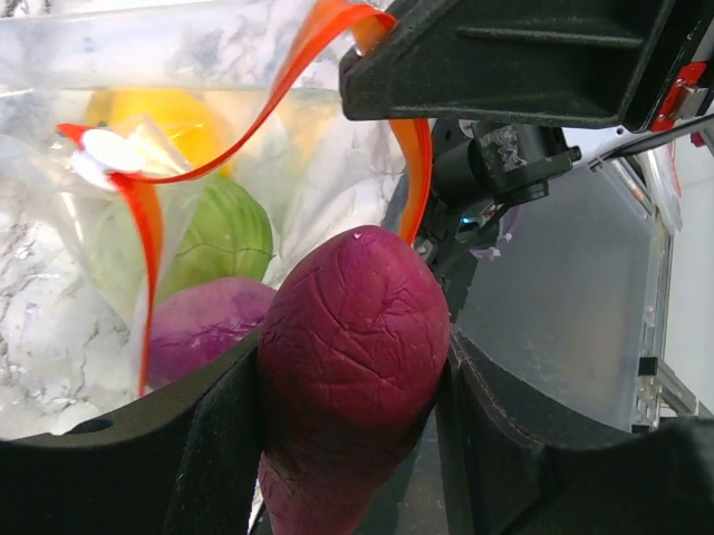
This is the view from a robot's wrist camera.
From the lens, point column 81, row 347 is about 30.1 centimeters away.
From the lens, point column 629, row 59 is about 12.7 centimeters away.
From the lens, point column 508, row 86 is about 13.8 centimeters away.
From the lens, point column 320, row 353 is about 10.1 centimeters away.
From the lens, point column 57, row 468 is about 4.6 centimeters away.
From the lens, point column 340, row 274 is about 10.2 centimeters away.
